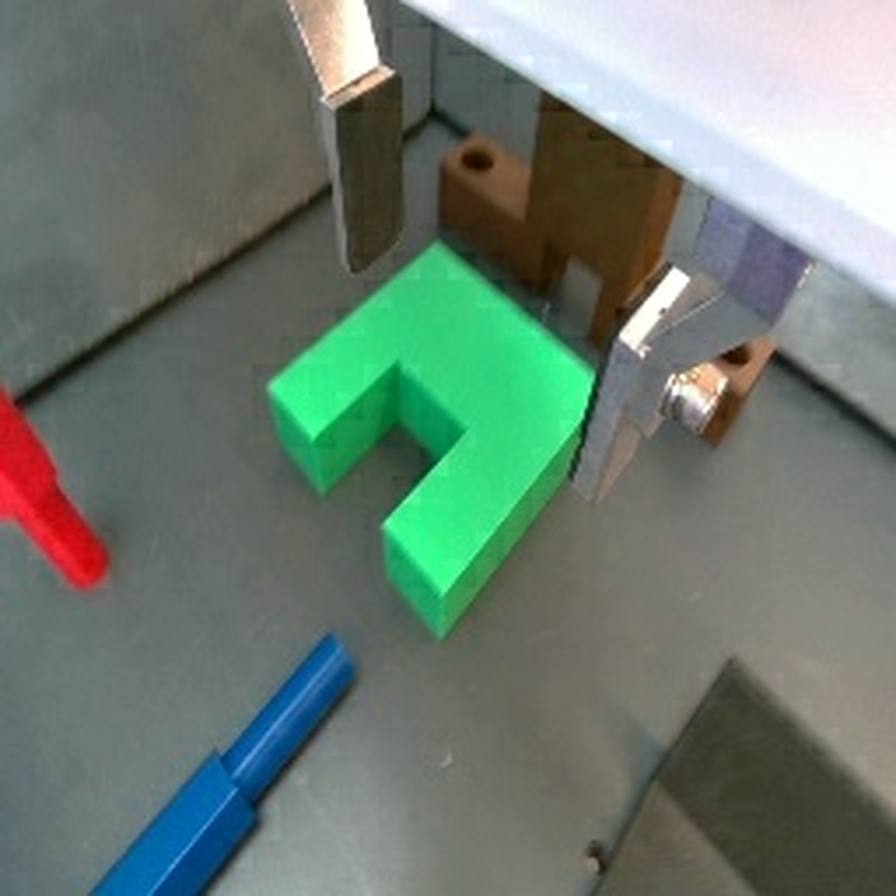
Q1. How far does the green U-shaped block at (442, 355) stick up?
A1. 0.030 m

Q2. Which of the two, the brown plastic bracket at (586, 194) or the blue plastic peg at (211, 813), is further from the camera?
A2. the brown plastic bracket

